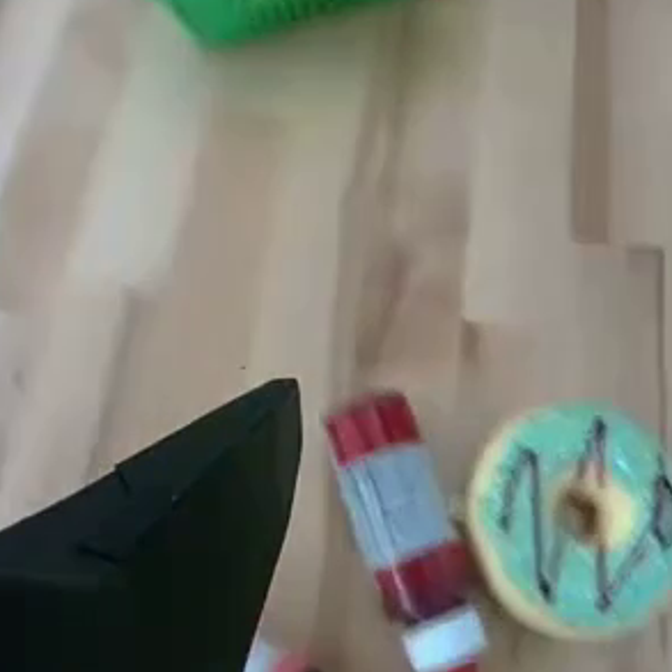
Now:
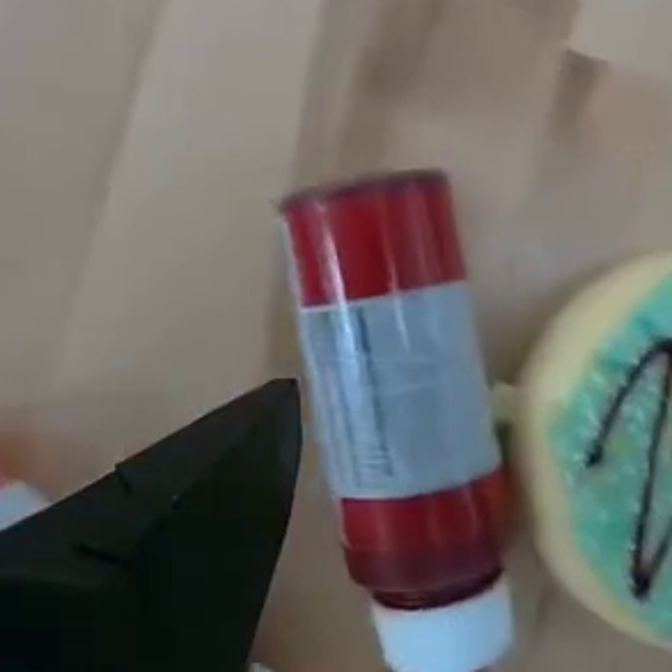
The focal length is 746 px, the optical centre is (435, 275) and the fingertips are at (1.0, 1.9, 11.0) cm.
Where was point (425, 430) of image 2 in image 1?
[412, 522]
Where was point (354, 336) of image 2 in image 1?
[366, 477]
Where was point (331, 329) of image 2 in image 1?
[352, 475]
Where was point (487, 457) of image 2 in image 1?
[449, 534]
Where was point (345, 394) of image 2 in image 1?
[366, 510]
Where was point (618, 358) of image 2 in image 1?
[507, 465]
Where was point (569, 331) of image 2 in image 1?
[484, 457]
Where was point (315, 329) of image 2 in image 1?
[345, 476]
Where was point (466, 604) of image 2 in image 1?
[451, 618]
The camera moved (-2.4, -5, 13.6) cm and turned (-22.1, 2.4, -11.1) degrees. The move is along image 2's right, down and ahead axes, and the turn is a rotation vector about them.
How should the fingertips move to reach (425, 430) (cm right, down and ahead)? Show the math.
Same point in image 1: (412, 522)
Lens distortion: small
With the camera's turn undone = (412, 522) rotated by (22.1, -2.4, 11.1) degrees = (365, 216)
Disparity in y = 216 - 430 = -214 px
Pixels from centre = 216 - 275 = -59 px
Depth = (focal length * move down - pixels from centre * move ahead) / disparity = (746 * (-5) - (-59) * 13.6) / (-214) = (-3730 - (-802.4)) / (-214) = -2927.6 / (-214) = 13.7 cm
Right of the camera = (x - centre x) * depth / focal length = (425 - 435) * 13.7 / 746 = -0.2 cm
Down from the camera = (y - centre y) * depth / focal length = (430 - 275) * 13.7 / 746 = 2.8 cm
Offset = (right, down, depth) - fingertips = (-0.2, 2.8, 13.7) - (1.0, 1.9, 11.0) = (-1.2, 0.9, 2.7) cm
Is that point where the fingertips would close? no
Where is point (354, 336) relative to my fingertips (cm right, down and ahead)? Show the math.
Same point in image 1: (366, 477)
Lens distortion: small
With the camera's turn undone = (366, 477) rotated by (22.1, -2.4, 11.1) degrees = (327, 166)
Disparity in y = 166 - 336 = -170 px
Pixels from centre = 166 - 275 = -109 px
Depth = (focal length * move down - pixels from centre * move ahead) / disparity = (746 * (-5) - (-109) * 13.6) / (-170) = (-3730 - (-1482.4)) / (-170) = -2247.6 / (-170) = 13.2 cm
Right of the camera = (x - centre x) * depth / focal length = (354 - 435) * 13.2 / 746 = -1.4 cm
Down from the camera = (y - centre y) * depth / focal length = (336 - 275) * 13.2 / 746 = 1.1 cm
Offset = (right, down, depth) - fingertips = (-1.4, 1.1, 13.2) - (1.0, 1.9, 11.0) = (-2.4, -0.8, 2.2) cm
Is that point where the fingertips would close? no
